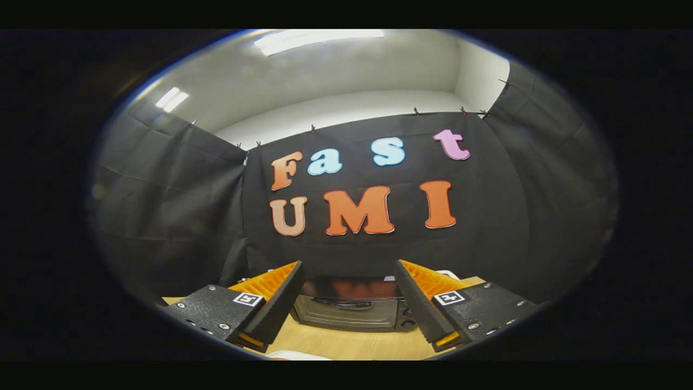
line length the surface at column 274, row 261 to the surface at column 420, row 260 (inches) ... 34
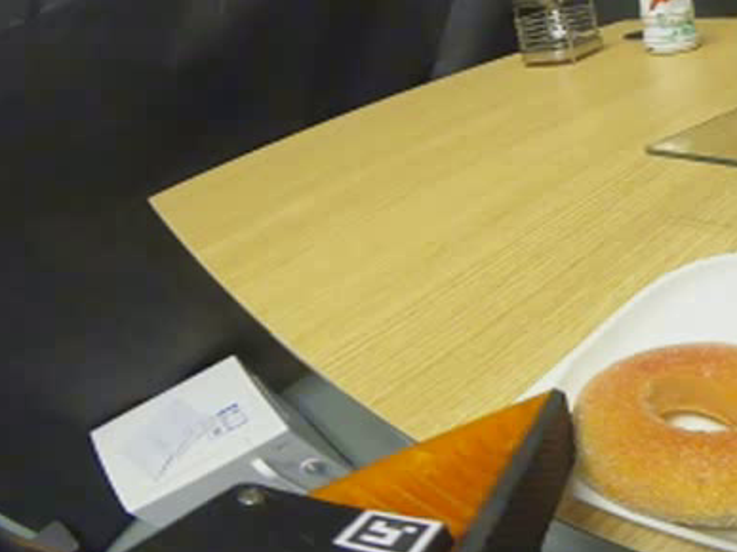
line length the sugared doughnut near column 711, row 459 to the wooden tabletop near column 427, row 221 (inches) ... 11
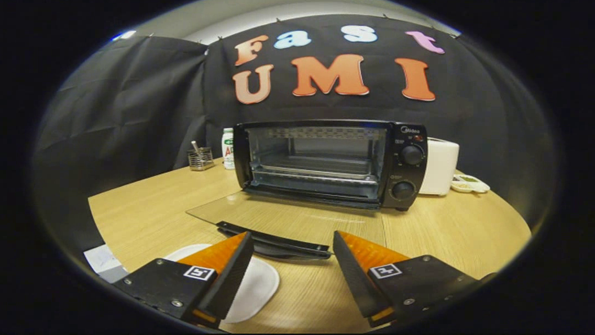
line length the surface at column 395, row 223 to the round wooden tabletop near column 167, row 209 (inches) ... 18
